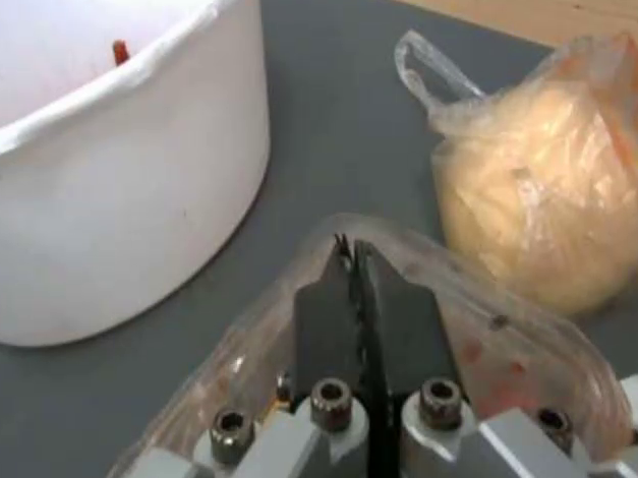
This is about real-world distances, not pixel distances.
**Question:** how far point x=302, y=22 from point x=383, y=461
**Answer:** Roughly 0.342 m.

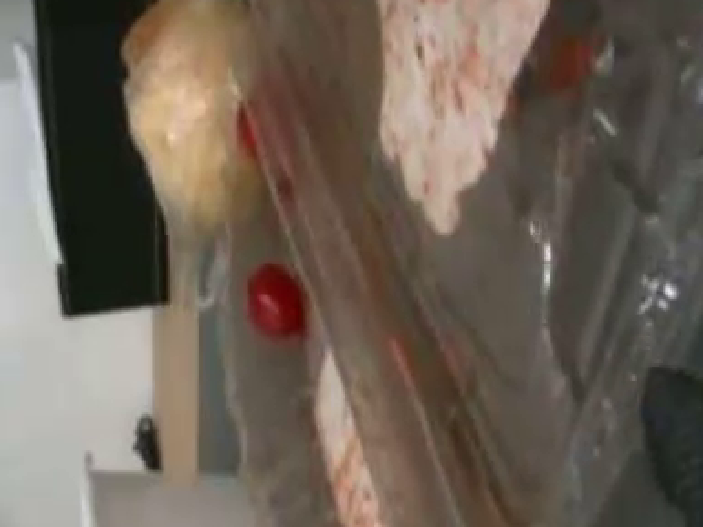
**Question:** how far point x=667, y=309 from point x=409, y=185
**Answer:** Roughly 0.075 m.

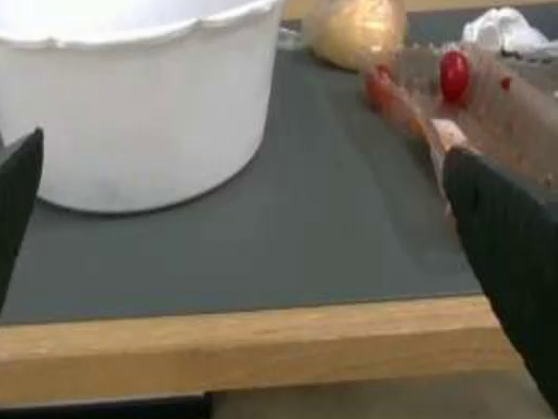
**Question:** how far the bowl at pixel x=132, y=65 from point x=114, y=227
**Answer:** Roughly 0.081 m.

